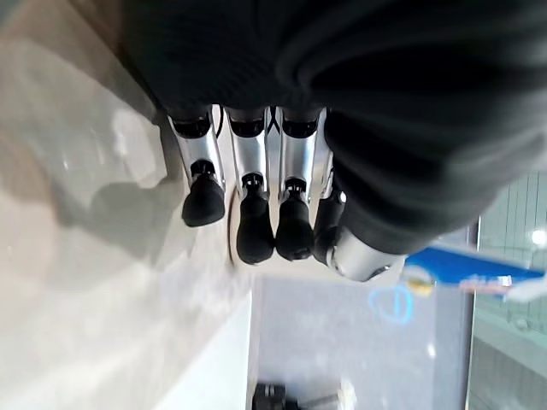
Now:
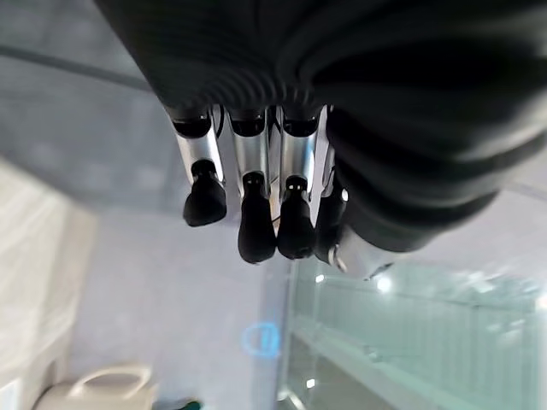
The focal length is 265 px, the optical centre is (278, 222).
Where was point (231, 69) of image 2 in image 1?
on the gripper
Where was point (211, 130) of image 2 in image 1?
on the gripper
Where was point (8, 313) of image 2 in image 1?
hidden
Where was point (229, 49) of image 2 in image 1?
on the gripper
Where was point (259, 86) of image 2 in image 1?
on the gripper
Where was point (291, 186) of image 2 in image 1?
moved
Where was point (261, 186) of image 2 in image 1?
moved
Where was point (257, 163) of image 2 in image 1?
moved
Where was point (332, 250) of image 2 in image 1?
on the gripper
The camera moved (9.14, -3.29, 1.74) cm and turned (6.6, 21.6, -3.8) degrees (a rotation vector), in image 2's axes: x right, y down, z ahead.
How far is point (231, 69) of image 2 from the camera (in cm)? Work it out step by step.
Match in image 1: it moves with the camera, so can't triangulate
Depth by eye ≈ 6.4 cm
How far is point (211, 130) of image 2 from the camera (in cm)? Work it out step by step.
Match in image 1: it moves with the camera, so can't triangulate
Depth by eye ≈ 11.6 cm
